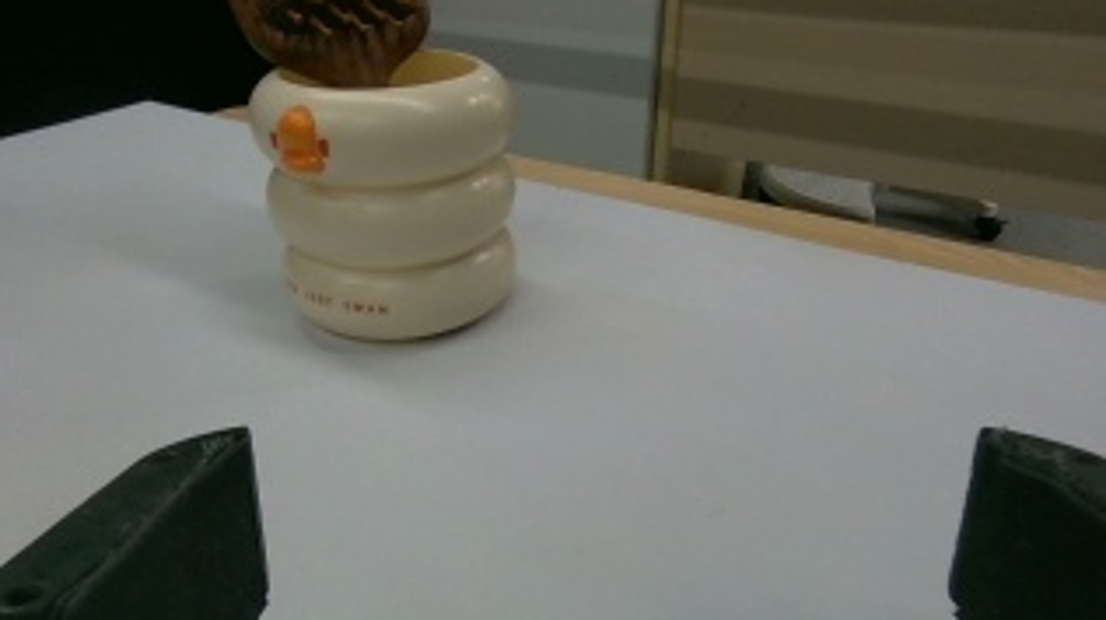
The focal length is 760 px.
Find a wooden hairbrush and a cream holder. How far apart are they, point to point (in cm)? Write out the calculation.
Wooden hairbrush: at (334, 33), depth ≈ 27.7 cm
Cream holder: at (393, 173), depth ≈ 27.3 cm
Gap in the image plane ≈ 5.8 cm
Depth gap = 27.7 − 27.3 = 0.4 cm
Distance = √(gap in the image plane² + depth gap²) = √(5.8² + 0.4²) = 5.8 cm
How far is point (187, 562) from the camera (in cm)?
7.4
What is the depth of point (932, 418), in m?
0.27
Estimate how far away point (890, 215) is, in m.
1.90
